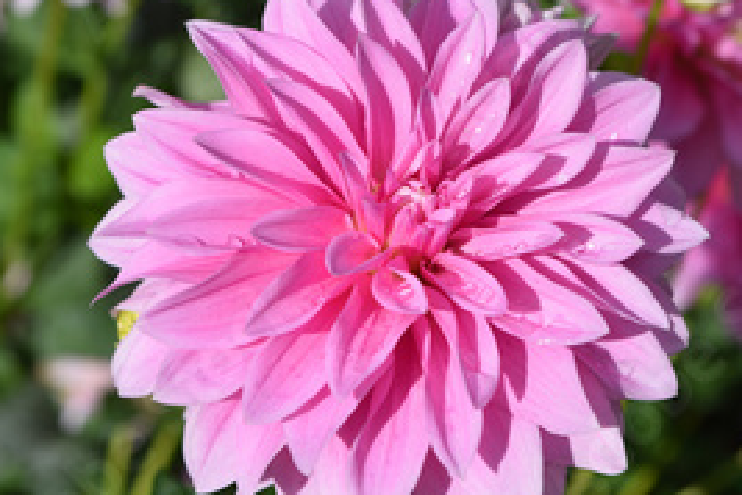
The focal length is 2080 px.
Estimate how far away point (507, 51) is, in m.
0.437
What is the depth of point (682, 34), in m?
0.524
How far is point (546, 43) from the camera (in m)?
0.436
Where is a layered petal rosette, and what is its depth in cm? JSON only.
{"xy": [398, 260], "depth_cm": 44.0}
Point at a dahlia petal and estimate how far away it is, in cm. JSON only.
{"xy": [362, 340], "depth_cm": 42.3}
